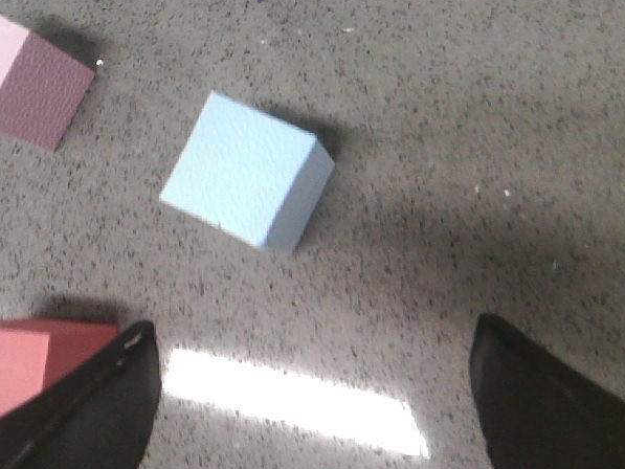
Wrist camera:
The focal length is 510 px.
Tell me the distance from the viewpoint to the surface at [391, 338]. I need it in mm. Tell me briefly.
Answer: The camera is separated from the surface at [391, 338] by 284 mm.
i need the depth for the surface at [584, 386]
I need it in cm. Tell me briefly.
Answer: From the viewpoint of this photo, the surface at [584, 386] is 8.5 cm away.
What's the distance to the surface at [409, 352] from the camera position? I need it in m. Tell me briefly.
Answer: The camera sees the surface at [409, 352] at a depth of 0.282 m.
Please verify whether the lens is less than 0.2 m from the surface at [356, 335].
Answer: Nope
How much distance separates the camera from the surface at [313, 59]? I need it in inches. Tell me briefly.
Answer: From where the picture was taken, the surface at [313, 59] is about 12.1 in away.
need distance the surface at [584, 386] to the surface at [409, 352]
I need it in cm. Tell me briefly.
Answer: The distance from the surface at [584, 386] to the surface at [409, 352] is 20.0 cm.
